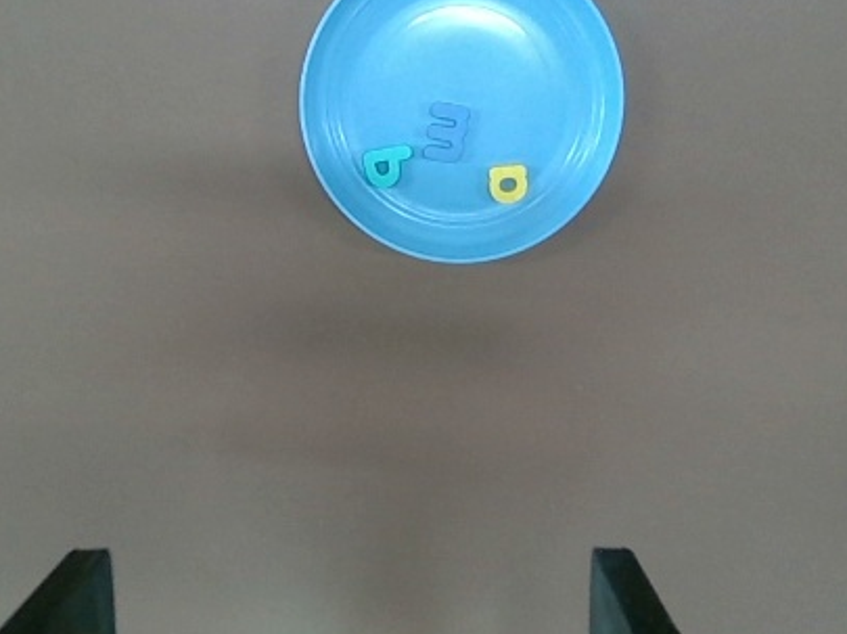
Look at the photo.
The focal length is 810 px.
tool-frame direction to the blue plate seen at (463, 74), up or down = up
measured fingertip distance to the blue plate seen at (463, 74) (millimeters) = 390
